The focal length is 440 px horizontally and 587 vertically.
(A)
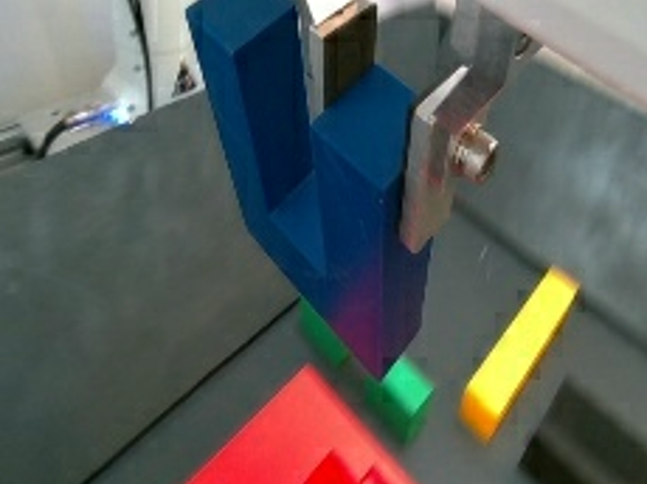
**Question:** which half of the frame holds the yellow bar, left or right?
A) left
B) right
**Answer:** B

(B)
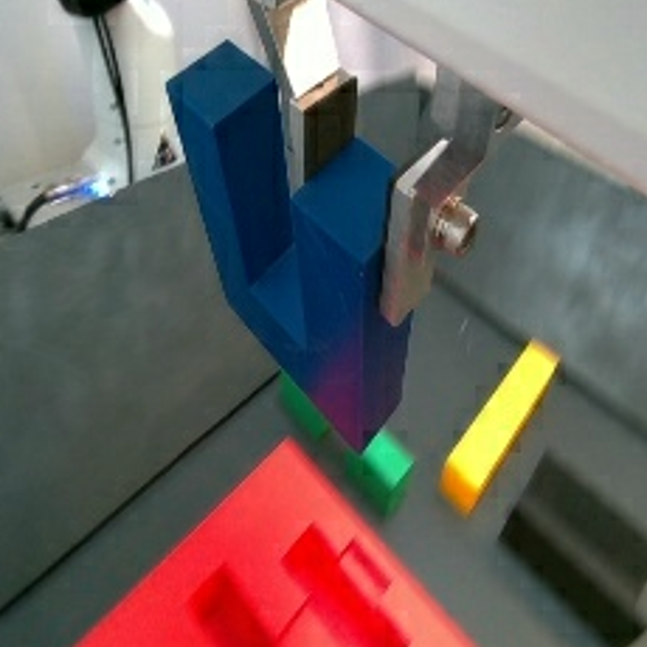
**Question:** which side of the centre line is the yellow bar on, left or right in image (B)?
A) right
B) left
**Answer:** A

